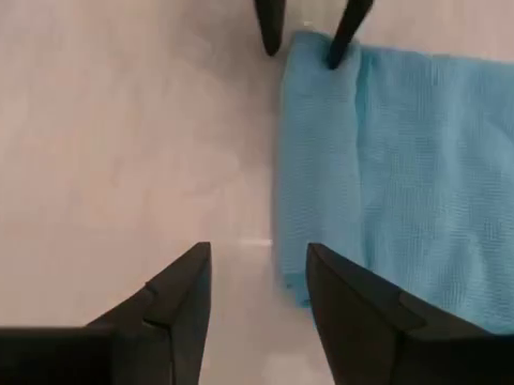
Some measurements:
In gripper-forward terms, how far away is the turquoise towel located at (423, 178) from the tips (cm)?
approx. 8.6 cm
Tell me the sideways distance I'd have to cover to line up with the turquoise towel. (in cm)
9.7 cm to the right
